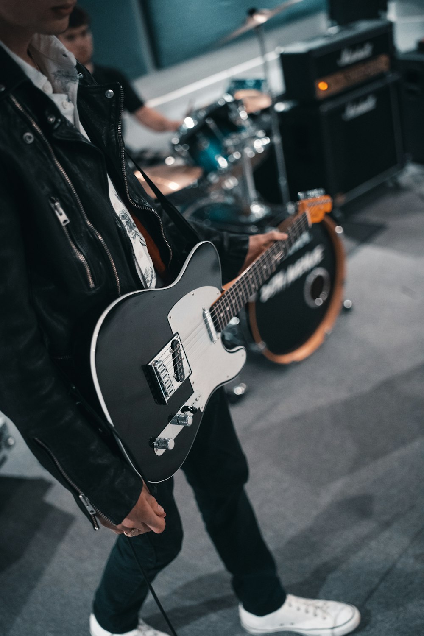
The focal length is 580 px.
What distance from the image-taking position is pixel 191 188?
2.46 meters

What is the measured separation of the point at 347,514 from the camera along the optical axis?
175 cm

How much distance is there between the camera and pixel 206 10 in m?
3.97

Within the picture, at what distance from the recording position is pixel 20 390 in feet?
2.77

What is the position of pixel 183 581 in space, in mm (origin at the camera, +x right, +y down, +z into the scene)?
(-81, 747, 1654)

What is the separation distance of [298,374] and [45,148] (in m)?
1.76

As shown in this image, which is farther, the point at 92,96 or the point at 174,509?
the point at 174,509

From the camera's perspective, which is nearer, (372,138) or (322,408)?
(322,408)

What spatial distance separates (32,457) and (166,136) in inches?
102

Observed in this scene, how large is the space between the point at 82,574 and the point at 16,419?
105 centimetres

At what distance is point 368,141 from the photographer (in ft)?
11.8

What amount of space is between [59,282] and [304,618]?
106 centimetres

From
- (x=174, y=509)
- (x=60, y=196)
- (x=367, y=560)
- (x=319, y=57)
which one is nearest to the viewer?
(x=60, y=196)

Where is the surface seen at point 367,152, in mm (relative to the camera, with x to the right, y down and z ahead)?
(967, -1025, 3623)

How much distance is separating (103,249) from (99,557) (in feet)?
3.95

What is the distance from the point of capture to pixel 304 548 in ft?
5.50

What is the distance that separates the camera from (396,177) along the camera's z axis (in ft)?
12.8

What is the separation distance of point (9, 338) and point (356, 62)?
3234mm

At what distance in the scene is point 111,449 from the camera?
3.24 ft

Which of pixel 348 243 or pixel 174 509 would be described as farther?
pixel 348 243

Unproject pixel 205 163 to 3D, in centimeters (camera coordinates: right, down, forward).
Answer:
(-3, -74, 277)

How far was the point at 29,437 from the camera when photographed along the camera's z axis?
892 mm

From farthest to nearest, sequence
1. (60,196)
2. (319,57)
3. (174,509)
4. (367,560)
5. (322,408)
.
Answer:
1. (319,57)
2. (322,408)
3. (367,560)
4. (174,509)
5. (60,196)
